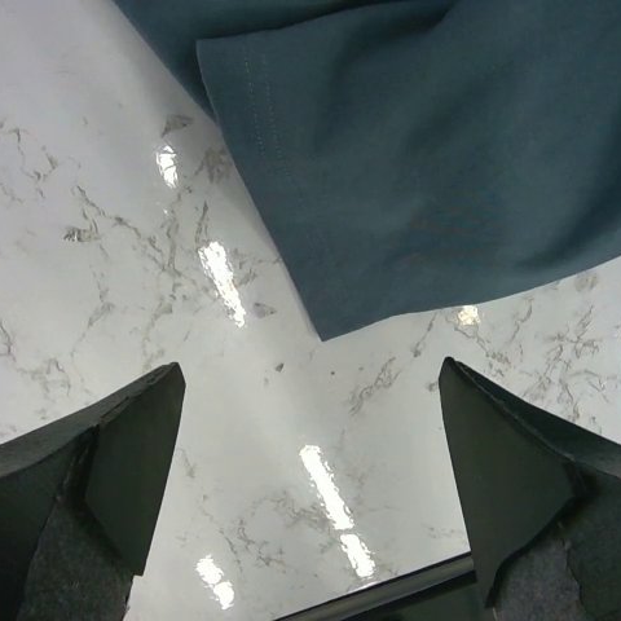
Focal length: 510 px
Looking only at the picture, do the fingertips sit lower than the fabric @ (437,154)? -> yes
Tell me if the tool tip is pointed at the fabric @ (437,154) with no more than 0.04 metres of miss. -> no
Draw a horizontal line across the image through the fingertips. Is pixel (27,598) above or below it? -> below
